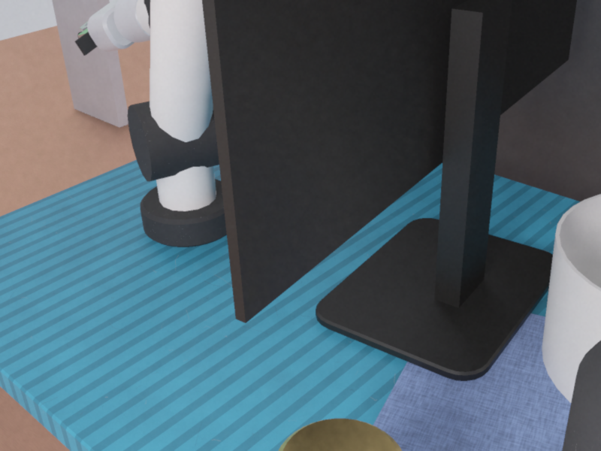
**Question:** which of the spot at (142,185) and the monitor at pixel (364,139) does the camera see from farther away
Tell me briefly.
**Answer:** Probably the spot at (142,185).

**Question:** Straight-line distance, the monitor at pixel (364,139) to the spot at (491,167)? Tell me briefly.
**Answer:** Just about 19.1 cm.

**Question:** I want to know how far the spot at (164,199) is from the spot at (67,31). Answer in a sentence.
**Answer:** My estimate is 283.6 cm.

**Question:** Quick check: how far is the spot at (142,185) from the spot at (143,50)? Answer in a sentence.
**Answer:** It's about 365.0 cm.

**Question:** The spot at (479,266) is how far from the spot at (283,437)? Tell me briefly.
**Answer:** Roughly 25.5 cm in a straight line.

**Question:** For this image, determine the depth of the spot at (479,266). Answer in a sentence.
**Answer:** I'd say 70.9 cm.

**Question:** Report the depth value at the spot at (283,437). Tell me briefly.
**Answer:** About 58.0 cm.

